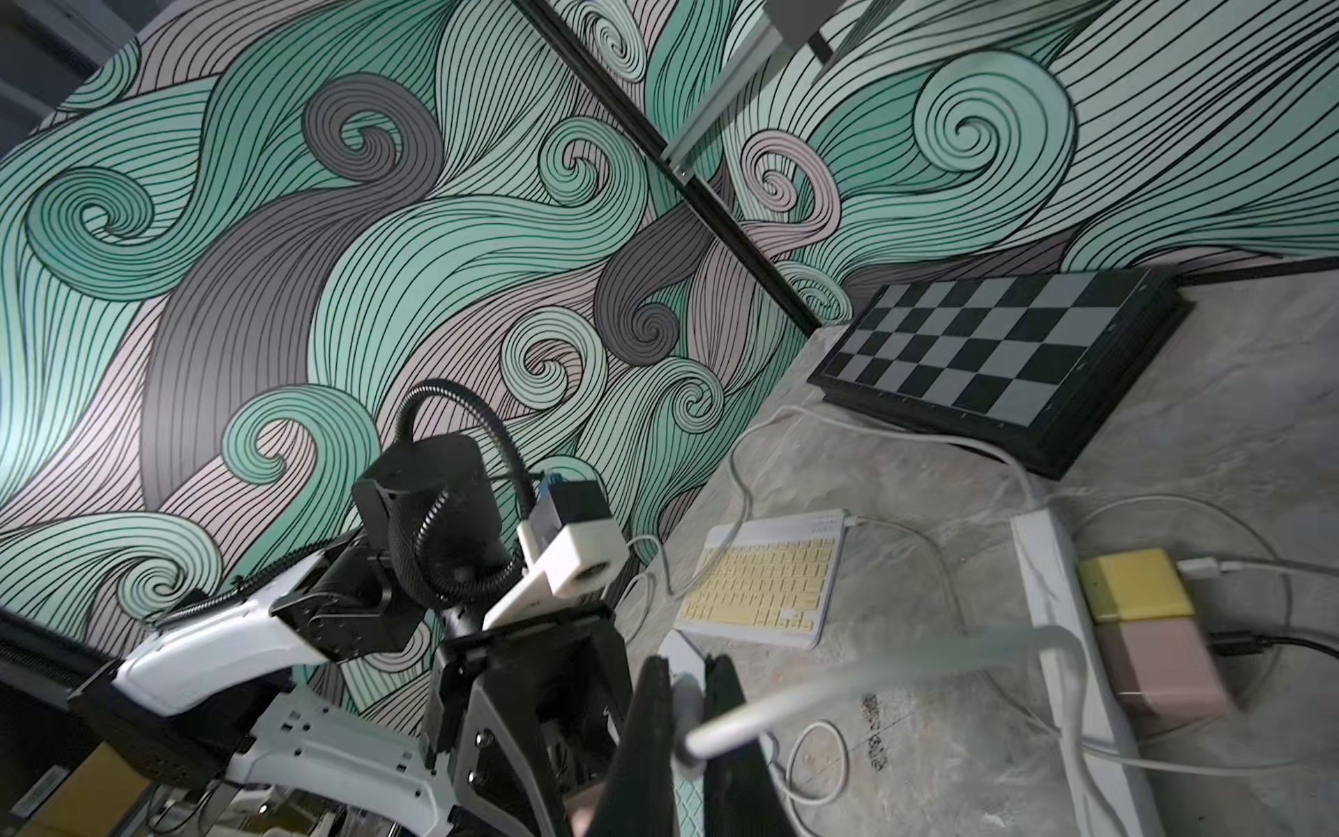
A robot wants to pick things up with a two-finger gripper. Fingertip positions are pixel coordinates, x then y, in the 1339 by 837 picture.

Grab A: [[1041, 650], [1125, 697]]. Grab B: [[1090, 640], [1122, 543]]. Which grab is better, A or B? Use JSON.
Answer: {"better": "A", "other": "finger_hits_object"}

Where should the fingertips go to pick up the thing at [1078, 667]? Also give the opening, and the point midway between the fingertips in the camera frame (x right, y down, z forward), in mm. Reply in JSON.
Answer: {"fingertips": [[1046, 661], [1118, 696]], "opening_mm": 34, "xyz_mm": [218, 135, 257]}

